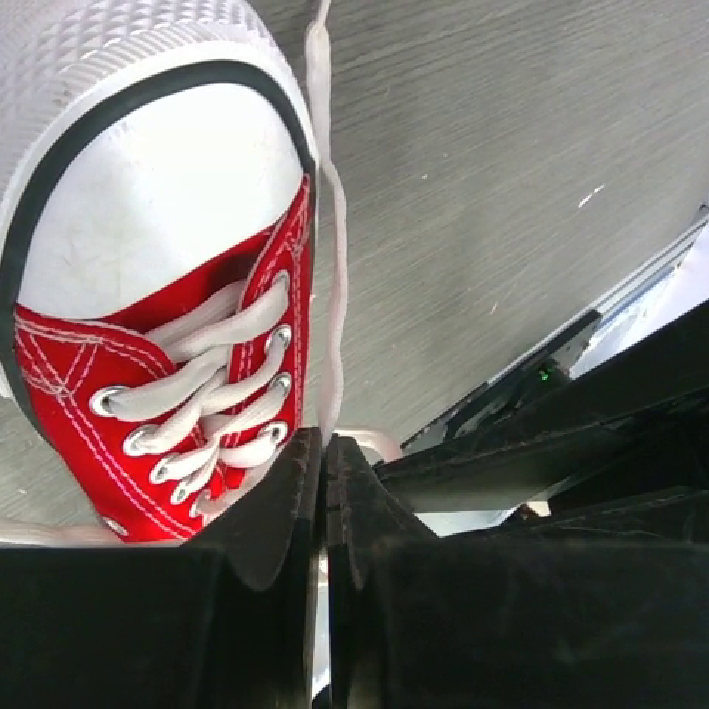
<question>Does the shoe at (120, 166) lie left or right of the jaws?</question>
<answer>The answer is left.</answer>
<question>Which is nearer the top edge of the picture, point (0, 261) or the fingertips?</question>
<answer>Point (0, 261) is closer to the top edge than the fingertips.</answer>
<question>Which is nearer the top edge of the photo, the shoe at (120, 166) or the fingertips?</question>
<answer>The shoe at (120, 166) is nearer the top of the photo than the fingertips.</answer>
